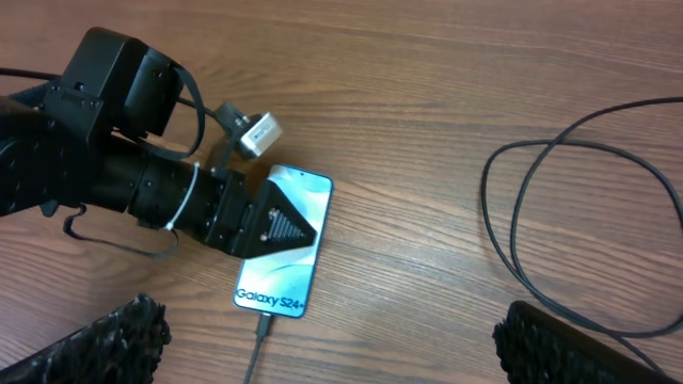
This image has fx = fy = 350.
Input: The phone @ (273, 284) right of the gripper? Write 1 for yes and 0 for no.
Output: 0
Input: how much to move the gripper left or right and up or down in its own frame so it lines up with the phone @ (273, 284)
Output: left by 2.7 inches, down by 6.7 inches
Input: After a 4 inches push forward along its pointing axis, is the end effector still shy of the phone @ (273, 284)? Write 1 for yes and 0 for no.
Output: 1
